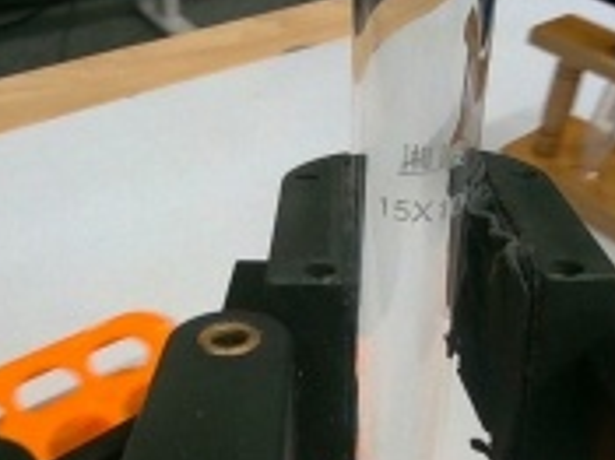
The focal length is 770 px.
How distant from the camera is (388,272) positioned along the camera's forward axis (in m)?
0.084

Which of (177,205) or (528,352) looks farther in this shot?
(177,205)

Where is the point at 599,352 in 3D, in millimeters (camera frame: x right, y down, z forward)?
(29, 12, 75)

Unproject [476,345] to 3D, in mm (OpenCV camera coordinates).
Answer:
(20, 14, 92)

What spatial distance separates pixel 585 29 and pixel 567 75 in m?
0.023

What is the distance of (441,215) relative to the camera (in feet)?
0.265

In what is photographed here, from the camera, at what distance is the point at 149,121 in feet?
1.426

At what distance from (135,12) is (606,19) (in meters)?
1.626

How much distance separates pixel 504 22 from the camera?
57.9cm

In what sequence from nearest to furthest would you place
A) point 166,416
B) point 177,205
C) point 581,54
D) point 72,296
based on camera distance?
point 166,416 → point 72,296 → point 581,54 → point 177,205

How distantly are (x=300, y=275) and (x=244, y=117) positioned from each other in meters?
0.375

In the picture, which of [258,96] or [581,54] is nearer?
[581,54]

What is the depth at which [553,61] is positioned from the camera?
53.2cm

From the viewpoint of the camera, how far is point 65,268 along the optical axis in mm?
337

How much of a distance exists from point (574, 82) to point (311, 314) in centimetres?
33.5

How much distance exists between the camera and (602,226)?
1.231 ft

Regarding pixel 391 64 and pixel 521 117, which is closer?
pixel 391 64

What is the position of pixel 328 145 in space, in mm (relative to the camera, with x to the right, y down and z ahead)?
(12, -48, 428)

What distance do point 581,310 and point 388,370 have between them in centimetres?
2.6

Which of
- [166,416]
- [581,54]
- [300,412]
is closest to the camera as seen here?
[166,416]

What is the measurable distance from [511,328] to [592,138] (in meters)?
0.326

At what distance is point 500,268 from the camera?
8.2 cm

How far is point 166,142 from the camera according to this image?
1.374 ft
